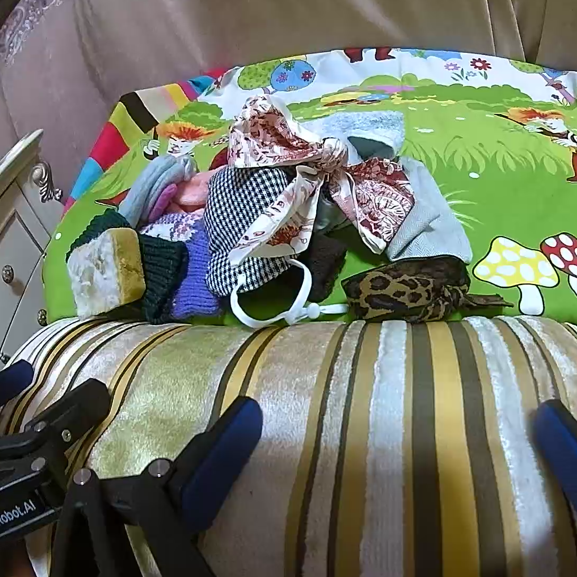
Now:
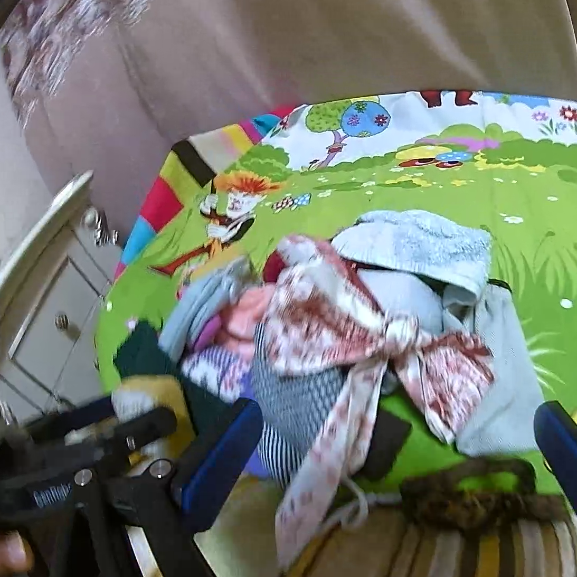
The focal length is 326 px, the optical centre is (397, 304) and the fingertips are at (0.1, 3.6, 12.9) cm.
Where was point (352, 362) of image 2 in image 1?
[297, 167]
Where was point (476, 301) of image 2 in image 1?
[394, 155]
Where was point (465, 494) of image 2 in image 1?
[404, 275]
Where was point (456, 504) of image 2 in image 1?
[397, 281]
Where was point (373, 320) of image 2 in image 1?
[314, 138]
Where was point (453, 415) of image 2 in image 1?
[382, 225]
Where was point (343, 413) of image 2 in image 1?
[290, 197]
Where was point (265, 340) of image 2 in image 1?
[227, 148]
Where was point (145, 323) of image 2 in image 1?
[101, 215]
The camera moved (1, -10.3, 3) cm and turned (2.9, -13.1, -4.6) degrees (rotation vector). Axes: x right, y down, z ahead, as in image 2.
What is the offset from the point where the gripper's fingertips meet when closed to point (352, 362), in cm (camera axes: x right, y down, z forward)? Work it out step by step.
In image 1: (297, 167)
Lens distortion: too large to triangulate
Depth by eye ≈ 15.6 cm
Right of the camera = (x - centre x) · depth / focal length = (352 - 397) · 15.6 / 326 = -2.2 cm
Down from the camera = (y - centre y) · depth / focal length = (362 - 304) · 15.6 / 326 = 2.8 cm
From the fingertips = (right, down, depth) - fingertips = (-2.2, 2.8, 15.6) - (0.1, 3.6, 12.9) = (-2.3, -0.8, 2.7) cm
Between the fingers? no
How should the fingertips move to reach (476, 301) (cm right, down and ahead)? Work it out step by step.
In image 1: (394, 155)
Lens distortion: too large to triangulate
Depth by eye ≈ 21.3 cm
Right of the camera = (x - centre x) · depth / focal length = (476 - 397) · 21.3 / 326 = 5.2 cm
Down from the camera = (y - centre y) · depth / focal length = (301 - 304) · 21.3 / 326 = -0.2 cm
From the fingertips = (right, down, depth) - fingertips = (5.2, -0.2, 21.3) - (0.1, 3.6, 12.9) = (5.1, -3.8, 8.4) cm
Between the fingers? no
